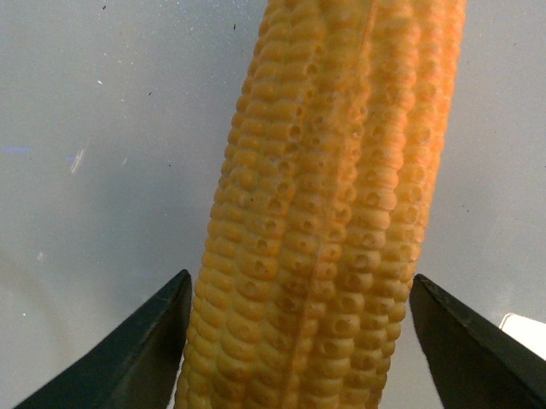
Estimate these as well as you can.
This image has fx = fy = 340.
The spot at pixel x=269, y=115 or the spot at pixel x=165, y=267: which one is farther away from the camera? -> The spot at pixel x=165, y=267
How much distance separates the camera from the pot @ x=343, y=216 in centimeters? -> No pot in view
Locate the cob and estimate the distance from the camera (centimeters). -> x=324, y=213, 6.6 cm
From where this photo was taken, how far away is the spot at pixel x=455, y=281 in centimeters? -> 11.8 cm
